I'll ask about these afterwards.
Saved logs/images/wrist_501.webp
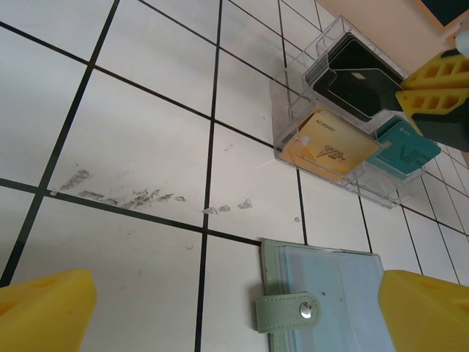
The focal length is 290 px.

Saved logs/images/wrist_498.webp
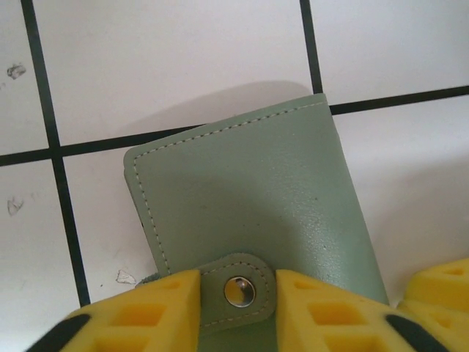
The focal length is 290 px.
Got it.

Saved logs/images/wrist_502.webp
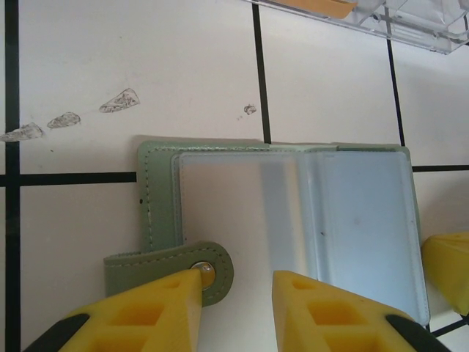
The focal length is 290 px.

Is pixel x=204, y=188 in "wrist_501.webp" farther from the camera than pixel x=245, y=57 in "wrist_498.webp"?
Yes
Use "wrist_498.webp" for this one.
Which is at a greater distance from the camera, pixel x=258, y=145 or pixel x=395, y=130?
Pixel x=395, y=130
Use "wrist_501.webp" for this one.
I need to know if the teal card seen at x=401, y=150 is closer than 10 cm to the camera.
No
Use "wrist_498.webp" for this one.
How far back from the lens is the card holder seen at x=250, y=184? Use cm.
~9.4 cm
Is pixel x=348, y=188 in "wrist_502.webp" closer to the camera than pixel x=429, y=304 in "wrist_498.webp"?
No
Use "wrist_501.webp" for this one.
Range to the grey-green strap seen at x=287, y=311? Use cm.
~18.4 cm
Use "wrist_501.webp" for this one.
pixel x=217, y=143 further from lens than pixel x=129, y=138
Yes
